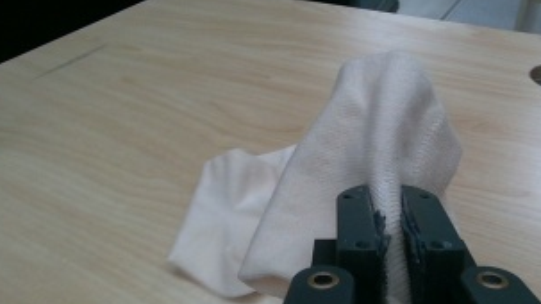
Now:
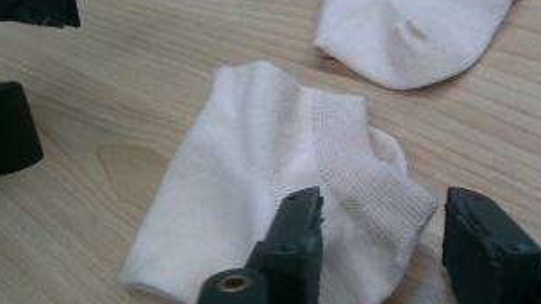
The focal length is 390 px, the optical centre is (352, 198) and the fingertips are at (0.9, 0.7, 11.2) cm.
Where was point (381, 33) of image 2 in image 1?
[218, 251]
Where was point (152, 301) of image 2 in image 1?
out of view
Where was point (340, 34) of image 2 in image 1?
[188, 252]
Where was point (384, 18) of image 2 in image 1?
[222, 240]
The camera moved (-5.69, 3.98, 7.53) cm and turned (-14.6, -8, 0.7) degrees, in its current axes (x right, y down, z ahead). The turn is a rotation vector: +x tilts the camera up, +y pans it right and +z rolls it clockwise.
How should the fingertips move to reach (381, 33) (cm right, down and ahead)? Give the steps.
In image 1: (218, 251)
Lens distortion: small
Without the rotation = (218, 251) rotated by (14.6, 8, -0.7) degrees = (277, 152)
Shift in y = 152 - 33 = 119 px
Pixels from centre = 152 - 198 = -46 px
Depth = (focal length × move down - pixels from centre × move ahead) / shift = (390 × 3.98 - (-46) × 7.53) / 119 = (1552.2 - (-346.38)) / 119 = 1898.58 / 119 = 16.0 cm
Right of the camera = (x - centre x) × depth / focal length = (381 - 352) × 16.0 / 390 = 1.2 cm
Down from the camera = (y - centre y) × depth / focal length = (33 - 198) × 16.0 / 390 = -6.8 cm
Offset = (right, down, depth) - fingertips = (1.2, -6.8, 16.0) - (0.9, 0.7, 11.2) = (0.3, -7.5, 4.8) cm
Would closing now pinch that exact spot? no
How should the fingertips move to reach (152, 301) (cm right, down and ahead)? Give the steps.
In image 1: out of view, so can't triangulate
Depth ≈ 12.4 cm
Right of the camera = (x - centre x) × depth / focal length = (152 - 352) × 12.4 / 390 = -6.4 cm
Down from the camera = (y - centre y) × depth / focal length = (301 - 198) × 12.4 / 390 = 3.3 cm
Offset = (right, down, depth) - fingertips = (-6.4, 3.3, 12.4) - (0.9, 0.7, 11.2) = (-7.3, 2.6, 1.2) cm
Would closing now pinch that exact spot? no
